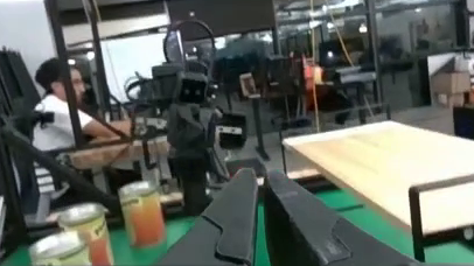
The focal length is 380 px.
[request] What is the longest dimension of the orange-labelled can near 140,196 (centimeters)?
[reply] Roughly 11.1 centimeters
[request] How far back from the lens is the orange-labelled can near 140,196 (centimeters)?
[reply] Roughly 66.3 centimeters
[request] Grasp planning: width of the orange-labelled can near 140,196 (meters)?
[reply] Roughly 0.067 meters
